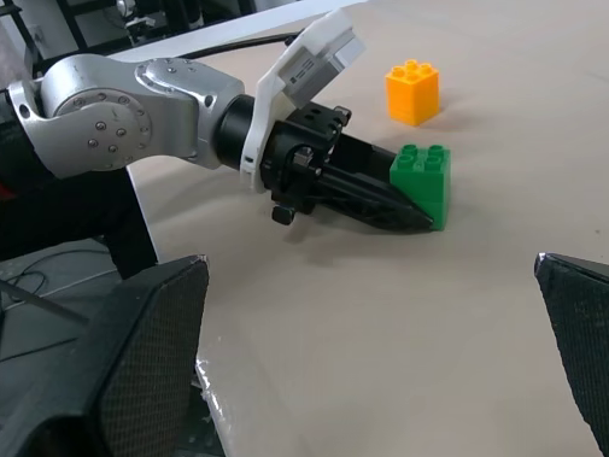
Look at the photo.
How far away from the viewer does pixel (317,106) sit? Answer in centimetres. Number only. 28.6
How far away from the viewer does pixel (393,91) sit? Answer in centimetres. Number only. 38.0
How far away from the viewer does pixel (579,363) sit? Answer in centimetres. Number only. 8.4
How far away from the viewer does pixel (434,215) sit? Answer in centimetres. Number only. 27.3
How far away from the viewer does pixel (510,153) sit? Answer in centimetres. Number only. 32.4
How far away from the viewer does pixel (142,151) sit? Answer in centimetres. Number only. 28.2
